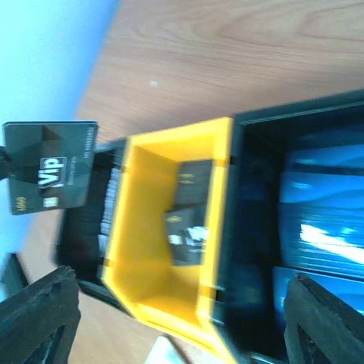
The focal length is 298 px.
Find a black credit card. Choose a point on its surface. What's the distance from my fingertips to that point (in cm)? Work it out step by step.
Where the fingertips would meet: pixel (185, 281), depth ≈ 9.6 cm
Black credit card: pixel (51, 166), depth ≈ 20.6 cm
Ahead = object depth - fingertip depth = 20.6 - 9.6 = 11.0 cm
Right of the fingertips ≈ -9.1 cm
Down from the fingertips ≈ -4.2 cm
Distance = sqrt(ahead^2 + right^2 + down^2) = sqrt(11.0^2 + (-9.1)^2 + (-4.2)^2) = 14.9 cm
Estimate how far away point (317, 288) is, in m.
0.079
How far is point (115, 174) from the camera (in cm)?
39.3
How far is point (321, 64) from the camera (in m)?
0.257
